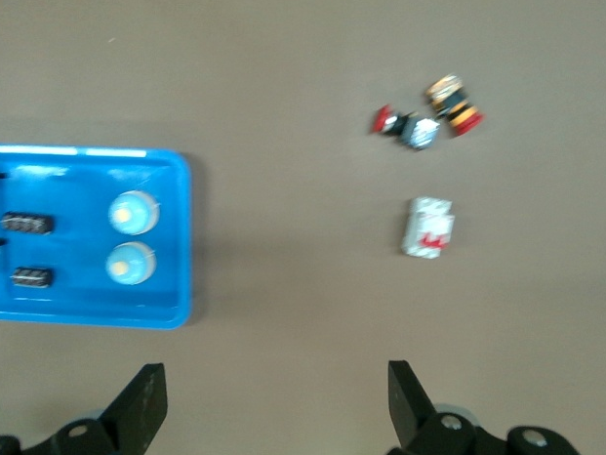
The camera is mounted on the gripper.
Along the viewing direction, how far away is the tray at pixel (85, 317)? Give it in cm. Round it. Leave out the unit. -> 56
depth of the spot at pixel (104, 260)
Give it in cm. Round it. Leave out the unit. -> 58
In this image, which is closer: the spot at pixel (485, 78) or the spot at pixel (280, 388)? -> spot at pixel (485, 78)
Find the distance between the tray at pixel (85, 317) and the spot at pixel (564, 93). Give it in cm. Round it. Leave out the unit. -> 76
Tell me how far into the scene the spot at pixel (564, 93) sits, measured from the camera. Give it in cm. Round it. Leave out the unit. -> 51
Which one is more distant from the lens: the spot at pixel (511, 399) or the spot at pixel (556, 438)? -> spot at pixel (511, 399)
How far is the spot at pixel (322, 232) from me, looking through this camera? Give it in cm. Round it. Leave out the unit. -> 56
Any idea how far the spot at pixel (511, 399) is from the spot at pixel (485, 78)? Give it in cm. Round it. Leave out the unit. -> 48
